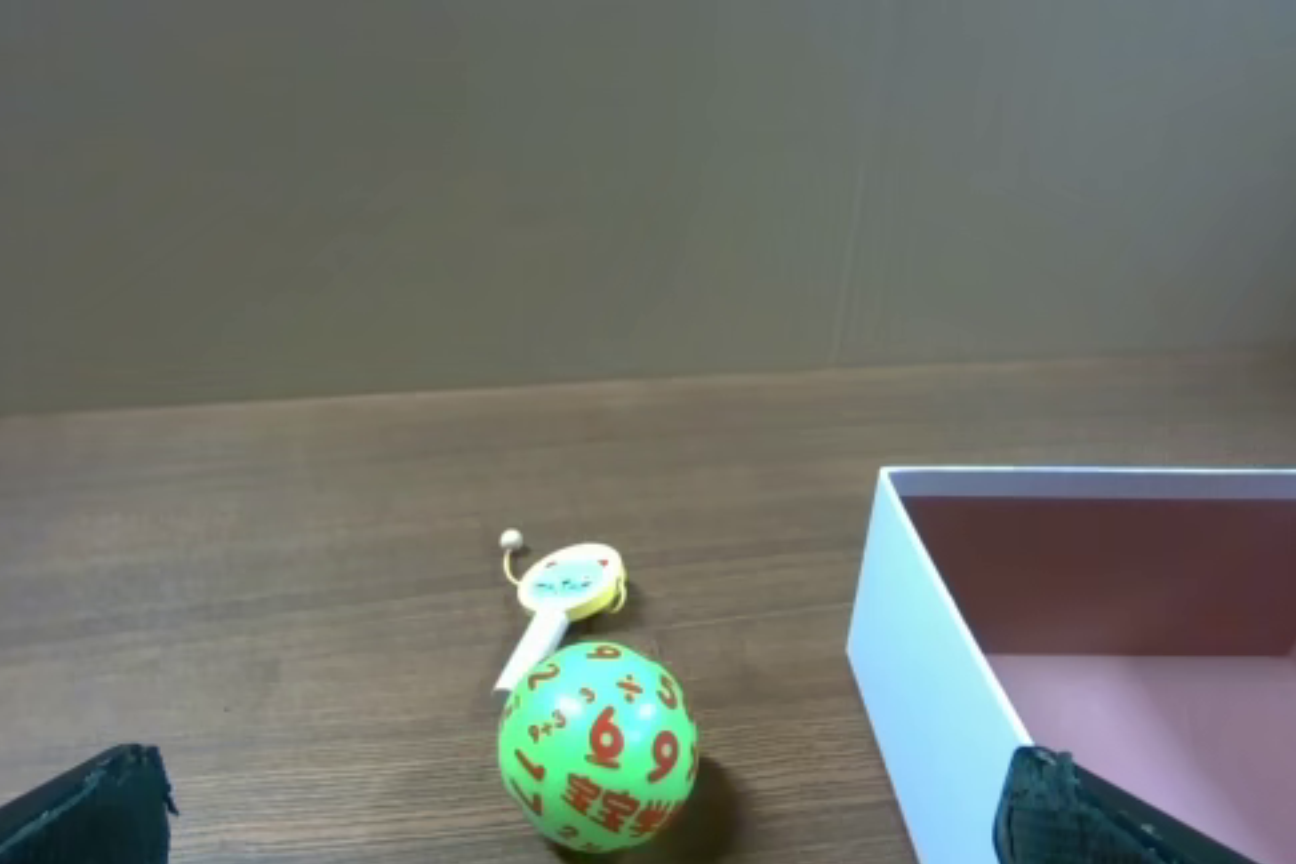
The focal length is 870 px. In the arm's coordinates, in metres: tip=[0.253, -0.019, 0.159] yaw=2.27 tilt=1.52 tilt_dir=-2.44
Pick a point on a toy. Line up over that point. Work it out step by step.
Toy: at (596, 729)
Going straight down, the gripper lands: below the picture
Gap right in the picture ≈ 0.002 m
Gap up in the picture ≈ 0.122 m
Picture right, in the arm's axes = (cos(yaw), sin(yaw)) = (cos(2.27), sin(2.27)) = (-0.644, 0.765)
Picture up, in the arm's axes = (-sin(yaw), cos(yaw)) = (-0.765, -0.644)
Move = gap right × picture right + gap up × picture up = 0.002 × (-0.644, 0.765) + 0.122 × (-0.765, -0.644) = (-0.095, -0.077) m
New position = tip + move = (0.253, -0.019) + (-0.095, -0.077) = (0.158, -0.096) m
Length of the move = √((-0.095)² + (-0.077)²) = 0.122 m
Already lined up (within 0.02 m)? 0.122 ≥ 0.02, so no
